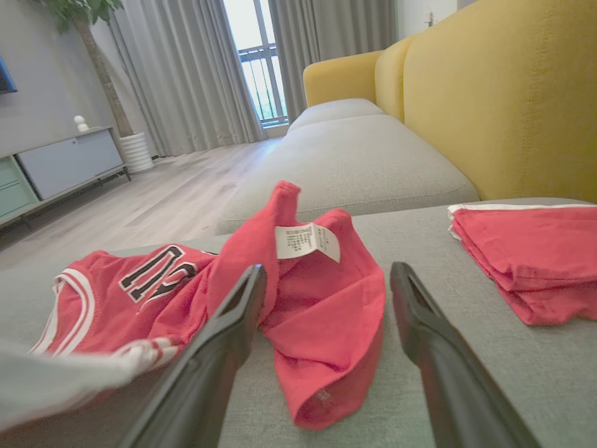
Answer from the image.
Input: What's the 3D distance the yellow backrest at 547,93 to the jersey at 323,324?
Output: The straight-line distance between the yellow backrest at 547,93 and the jersey at 323,324 is 49.8 centimetres.
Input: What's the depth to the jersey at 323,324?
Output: The jersey at 323,324 is at a depth of 20.6 centimetres.
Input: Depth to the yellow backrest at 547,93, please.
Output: From where the picture was taken, the yellow backrest at 547,93 is about 43.4 centimetres away.
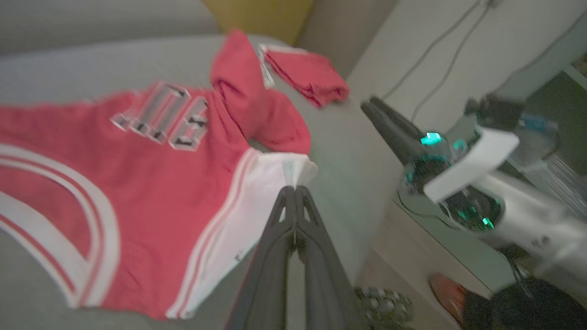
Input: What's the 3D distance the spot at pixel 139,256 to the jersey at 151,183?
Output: The straight-line distance between the spot at pixel 139,256 and the jersey at 151,183 is 6.5 centimetres.
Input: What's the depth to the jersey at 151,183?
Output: The jersey at 151,183 is at a depth of 20.4 centimetres.
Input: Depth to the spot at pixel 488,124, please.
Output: From where the picture was taken, the spot at pixel 488,124 is about 19.2 centimetres away.
